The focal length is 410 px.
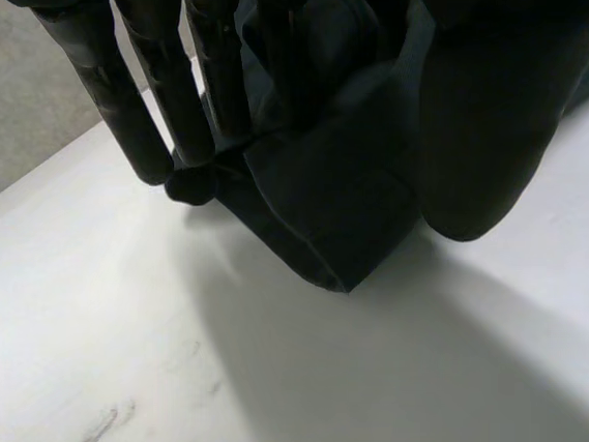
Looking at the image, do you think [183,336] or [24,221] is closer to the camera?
[183,336]

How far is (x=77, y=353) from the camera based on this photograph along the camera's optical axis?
206 millimetres

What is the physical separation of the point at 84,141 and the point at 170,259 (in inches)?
17.21

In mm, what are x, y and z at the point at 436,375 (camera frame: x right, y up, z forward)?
(45, -49, 131)

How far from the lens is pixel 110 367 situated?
0.612 feet

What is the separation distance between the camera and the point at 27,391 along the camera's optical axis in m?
0.202

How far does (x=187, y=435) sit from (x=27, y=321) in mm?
173

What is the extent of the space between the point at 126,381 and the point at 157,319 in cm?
3.1

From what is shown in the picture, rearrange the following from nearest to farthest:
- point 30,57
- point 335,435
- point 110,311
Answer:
point 335,435, point 110,311, point 30,57

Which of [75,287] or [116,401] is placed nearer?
[116,401]

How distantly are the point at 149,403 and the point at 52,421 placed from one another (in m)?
0.055

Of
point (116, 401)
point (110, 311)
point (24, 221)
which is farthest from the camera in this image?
point (24, 221)

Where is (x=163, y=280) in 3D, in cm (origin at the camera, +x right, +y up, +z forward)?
(-7.1, -3.2, 21.9)

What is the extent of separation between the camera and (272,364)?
15.1 cm

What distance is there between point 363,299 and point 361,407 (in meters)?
0.042

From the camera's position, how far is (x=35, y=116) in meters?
0.586

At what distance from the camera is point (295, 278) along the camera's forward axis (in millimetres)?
181

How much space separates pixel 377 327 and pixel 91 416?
0.414 feet

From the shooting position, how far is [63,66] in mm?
578

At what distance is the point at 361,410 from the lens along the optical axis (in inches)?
5.05

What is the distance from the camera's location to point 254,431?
136mm

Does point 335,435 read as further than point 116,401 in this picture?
No

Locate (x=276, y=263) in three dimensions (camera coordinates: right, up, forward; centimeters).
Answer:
(-0.8, -2.0, 19.1)
